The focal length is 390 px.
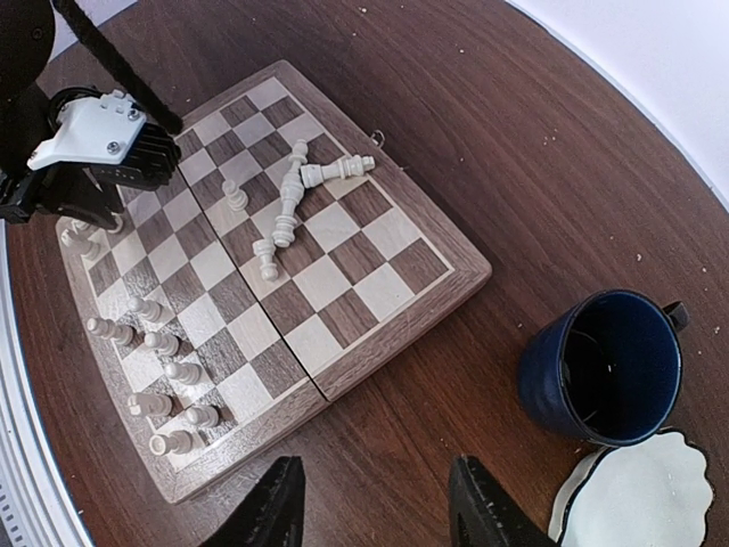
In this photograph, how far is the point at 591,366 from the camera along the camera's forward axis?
246 mm

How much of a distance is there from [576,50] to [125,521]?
26.55 inches

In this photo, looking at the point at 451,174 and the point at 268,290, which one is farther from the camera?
the point at 451,174

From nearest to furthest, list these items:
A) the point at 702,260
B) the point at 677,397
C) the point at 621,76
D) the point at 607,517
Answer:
the point at 677,397 → the point at 607,517 → the point at 702,260 → the point at 621,76

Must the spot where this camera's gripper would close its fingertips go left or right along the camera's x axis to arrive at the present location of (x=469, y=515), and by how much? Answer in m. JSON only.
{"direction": "right", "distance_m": 0.022}

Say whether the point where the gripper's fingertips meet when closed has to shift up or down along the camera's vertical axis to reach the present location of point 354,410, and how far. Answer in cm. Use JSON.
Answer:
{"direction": "down", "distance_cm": 4.3}

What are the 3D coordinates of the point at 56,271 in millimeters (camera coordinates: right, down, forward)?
(-319, 1, 303)

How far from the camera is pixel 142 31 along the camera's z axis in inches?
17.05

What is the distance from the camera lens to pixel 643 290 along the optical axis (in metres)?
0.27

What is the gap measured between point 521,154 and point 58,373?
18.60 inches

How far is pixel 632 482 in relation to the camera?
21.0 centimetres

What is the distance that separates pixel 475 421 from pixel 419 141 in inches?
9.22

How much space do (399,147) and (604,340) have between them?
22.9cm

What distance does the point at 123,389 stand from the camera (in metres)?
0.24

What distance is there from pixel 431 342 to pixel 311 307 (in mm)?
88

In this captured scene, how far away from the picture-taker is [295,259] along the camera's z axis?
267 mm

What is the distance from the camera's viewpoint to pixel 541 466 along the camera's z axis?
23.5cm

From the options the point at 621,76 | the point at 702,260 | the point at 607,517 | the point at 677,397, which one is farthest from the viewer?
the point at 621,76

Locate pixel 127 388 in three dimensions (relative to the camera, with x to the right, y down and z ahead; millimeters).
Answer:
(-182, 88, 240)

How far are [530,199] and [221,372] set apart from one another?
27.5 cm

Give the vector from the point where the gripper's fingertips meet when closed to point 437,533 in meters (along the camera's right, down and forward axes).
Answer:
(0.045, 0.129, 0.131)

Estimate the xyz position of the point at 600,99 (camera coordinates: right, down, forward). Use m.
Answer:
(0.254, -0.188, 0.346)

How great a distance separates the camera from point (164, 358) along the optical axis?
24.7cm

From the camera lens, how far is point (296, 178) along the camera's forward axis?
0.896 ft

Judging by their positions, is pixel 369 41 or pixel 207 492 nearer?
pixel 207 492

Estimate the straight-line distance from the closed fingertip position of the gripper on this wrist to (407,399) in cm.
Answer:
17.1
